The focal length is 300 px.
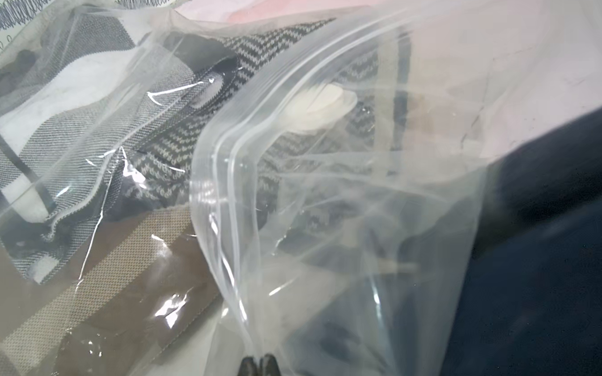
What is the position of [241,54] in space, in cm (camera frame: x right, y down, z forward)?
(-5.3, -10.8, 26.3)

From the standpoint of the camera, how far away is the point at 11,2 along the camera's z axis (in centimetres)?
31.3

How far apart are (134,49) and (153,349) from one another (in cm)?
26.6

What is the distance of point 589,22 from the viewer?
328 mm

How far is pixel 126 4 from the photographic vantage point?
390mm

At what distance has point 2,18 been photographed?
315 millimetres

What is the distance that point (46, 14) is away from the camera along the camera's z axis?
0.34 m

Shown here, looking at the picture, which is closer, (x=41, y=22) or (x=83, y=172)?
(x=83, y=172)

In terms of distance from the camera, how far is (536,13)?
0.34 metres

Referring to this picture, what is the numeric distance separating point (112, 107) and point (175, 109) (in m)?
0.06

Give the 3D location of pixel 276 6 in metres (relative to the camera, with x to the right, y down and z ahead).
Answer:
(-0.033, -0.207, 0.380)

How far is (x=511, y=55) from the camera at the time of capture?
31.6 cm

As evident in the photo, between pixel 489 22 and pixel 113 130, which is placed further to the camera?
pixel 489 22

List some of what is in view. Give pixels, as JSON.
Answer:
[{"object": "dark blanket", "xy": [578, 339]}]

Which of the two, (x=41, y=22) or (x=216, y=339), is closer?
(x=216, y=339)

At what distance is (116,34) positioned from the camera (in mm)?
306

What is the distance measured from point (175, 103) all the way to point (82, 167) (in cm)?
8.8

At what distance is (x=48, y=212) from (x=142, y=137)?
0.304 feet
